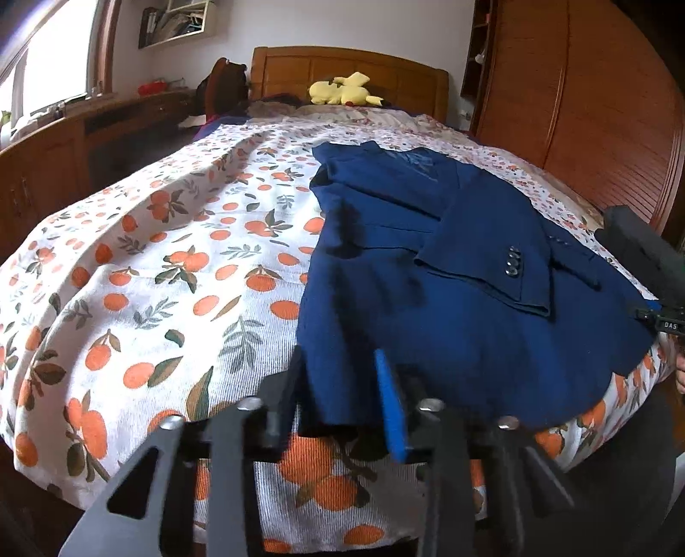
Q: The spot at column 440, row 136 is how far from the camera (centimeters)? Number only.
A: 119.7
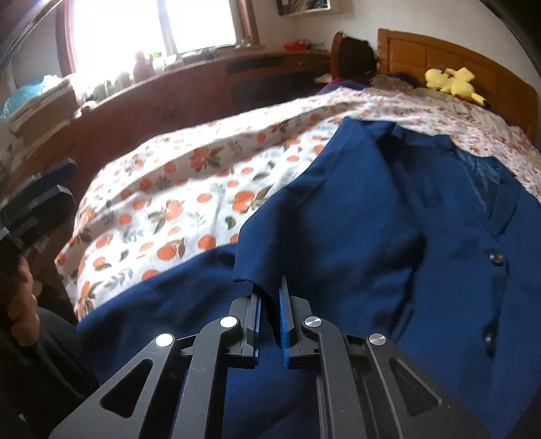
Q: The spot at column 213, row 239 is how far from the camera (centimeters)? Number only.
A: 20.5
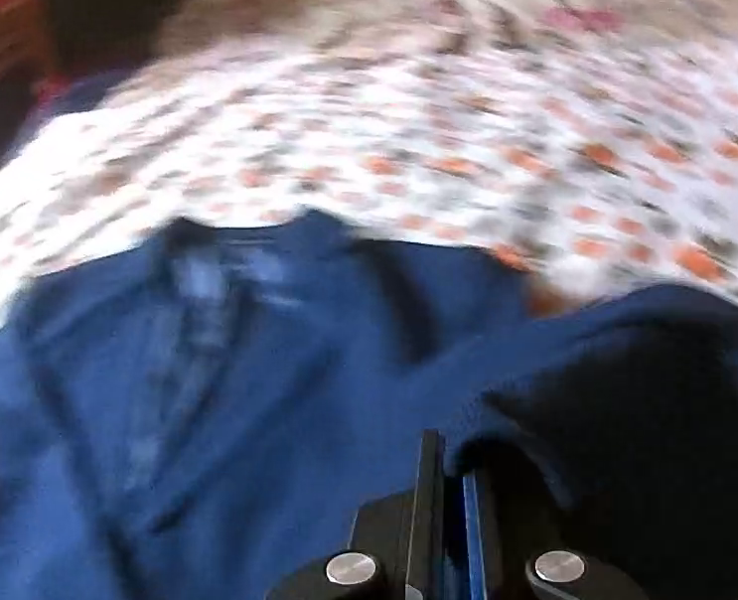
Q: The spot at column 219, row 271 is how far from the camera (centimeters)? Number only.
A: 47.0
